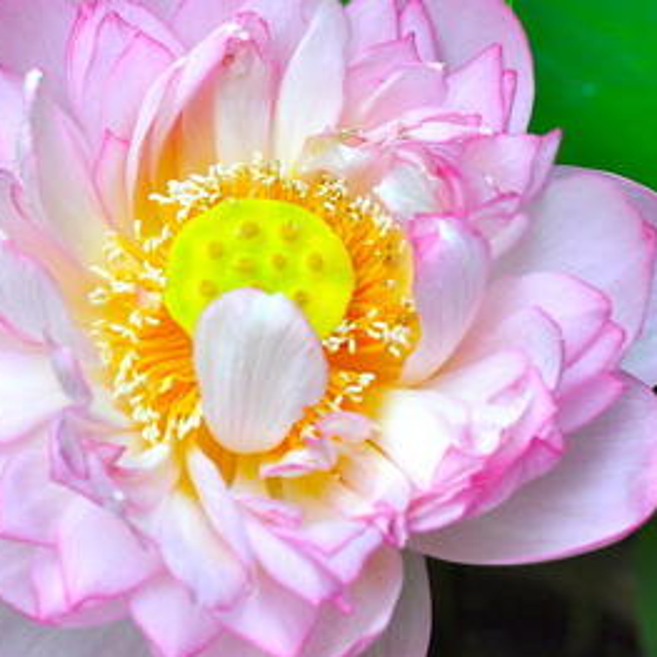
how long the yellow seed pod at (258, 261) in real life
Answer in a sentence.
From one end to the other, the yellow seed pod at (258, 261) is roughly 33 mm.
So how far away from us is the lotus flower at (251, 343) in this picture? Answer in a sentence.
The photo places the lotus flower at (251, 343) at a depth of 380 mm.
